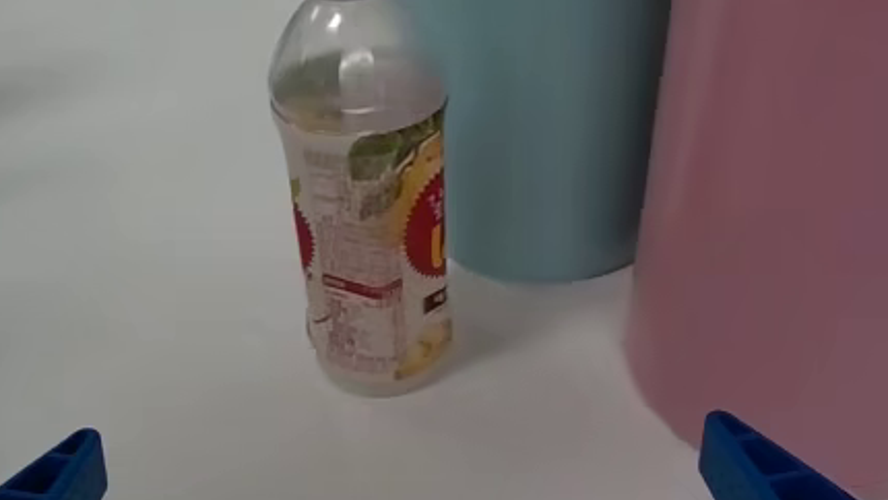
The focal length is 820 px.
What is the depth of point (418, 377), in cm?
36.7
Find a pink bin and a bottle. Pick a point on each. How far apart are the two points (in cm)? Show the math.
Pink bin: pixel (769, 253), depth ≈ 27.1 cm
Bottle: pixel (356, 110), depth ≈ 28.1 cm
Gap in the image plane ≈ 14.7 cm
Depth gap = 28.1 − 27.1 = 1.0 cm
Total distance = √(gap in the image plane² + depth gap²) = √(14.7² + 1.0²) = 14.7 cm
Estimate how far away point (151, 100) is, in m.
0.596
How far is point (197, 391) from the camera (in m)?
0.376
